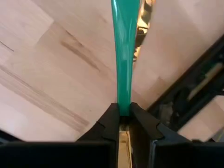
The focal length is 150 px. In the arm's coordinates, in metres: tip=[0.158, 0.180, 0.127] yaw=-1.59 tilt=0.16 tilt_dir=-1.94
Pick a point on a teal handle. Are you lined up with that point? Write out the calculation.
Teal handle: pixel (123, 105)
Spot straight below the gripper: (104, 60)
Error right in the image ~ -0.003 m
Error up in the image ~ 0.011 m (as if seen from straight overhead; perspective puts the point's pixel below the landing spot)
Image right, in the arm's axes = (cos(yaw), sin(yaw)) = (cos(-1.59), sin(-1.59)) = (-0.019, -1.000)
Image up, in the arm's axes = (-sin(yaw), cos(yaw)) = (1.000, -0.019)
Move = error right * image right + error up * image up = -0.003 * (-0.019, -1.000) + 0.011 * (1.000, -0.019) = (0.011, 0.003) m
New position = tip + move = (0.158, 0.180) + (0.011, 0.003) = (0.169, 0.183) m
Distance to move = sqrt(0.011**2 + 0.003**2) = 0.011 m
Lined up (within 0.02 m)? 0.011 < 0.02, so yes
